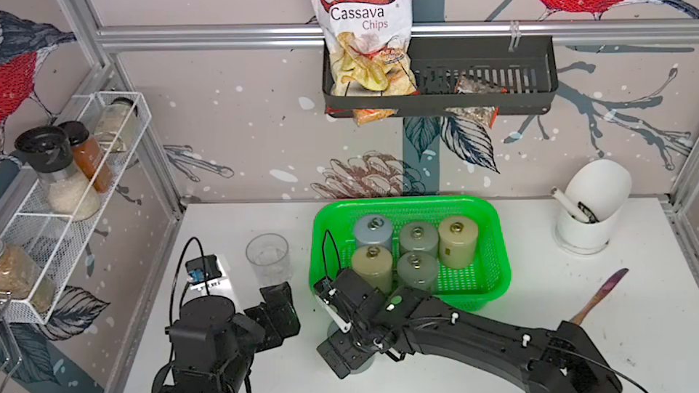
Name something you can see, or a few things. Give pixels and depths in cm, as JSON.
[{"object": "silver lid grain jar", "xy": [8, 272], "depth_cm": 61.1}, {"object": "white wire spice rack", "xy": [19, 272], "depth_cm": 62.3}, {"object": "orange spice bottle", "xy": [86, 153], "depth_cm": 76.3}, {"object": "pale spice jar", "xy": [112, 118], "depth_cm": 87.5}, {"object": "black lid spice jar", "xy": [48, 150], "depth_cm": 68.9}, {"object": "white utensil handle", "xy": [575, 211], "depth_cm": 106.1}]
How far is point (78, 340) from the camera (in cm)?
91.7
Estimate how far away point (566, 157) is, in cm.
121.9
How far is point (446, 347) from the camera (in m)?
0.63
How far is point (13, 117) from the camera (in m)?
0.78
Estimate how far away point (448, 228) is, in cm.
104.4
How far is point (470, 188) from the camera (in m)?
1.25
